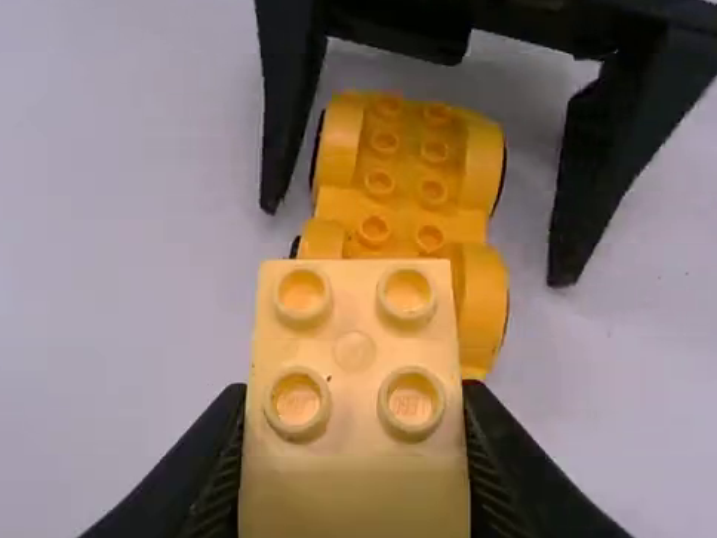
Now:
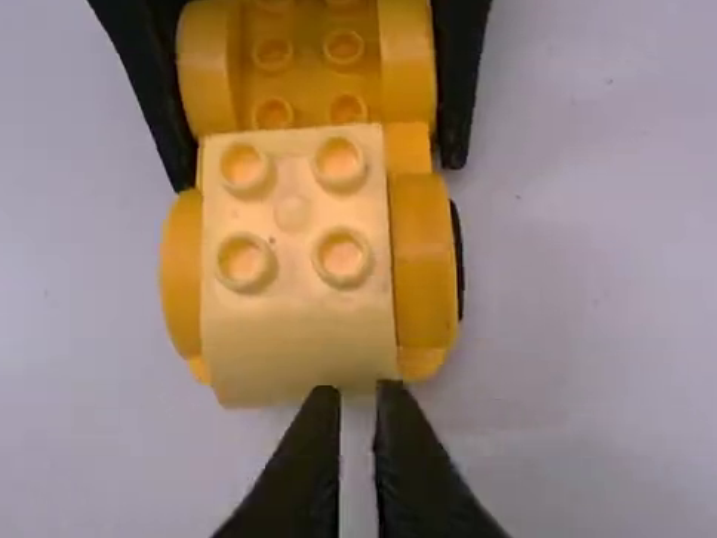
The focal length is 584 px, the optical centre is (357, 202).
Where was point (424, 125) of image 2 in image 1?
moved
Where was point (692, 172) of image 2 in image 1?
out of view
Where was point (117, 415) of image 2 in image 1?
hidden
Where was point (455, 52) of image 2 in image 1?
[601, 206]
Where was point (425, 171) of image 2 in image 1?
moved
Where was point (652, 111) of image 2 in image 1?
[707, 295]
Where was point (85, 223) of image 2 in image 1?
[269, 242]
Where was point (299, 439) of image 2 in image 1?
on the gripper
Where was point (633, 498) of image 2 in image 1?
out of view
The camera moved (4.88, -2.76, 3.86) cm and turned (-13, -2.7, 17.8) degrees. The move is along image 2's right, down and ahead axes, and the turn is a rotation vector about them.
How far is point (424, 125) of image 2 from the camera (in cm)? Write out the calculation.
Match in image 1: it moved, so can't triangulate
Depth by eye ≈ 12.5 cm
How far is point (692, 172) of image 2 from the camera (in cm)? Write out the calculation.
Match in image 1: out of view, so can't triangulate
Depth by eye ≈ 14.2 cm
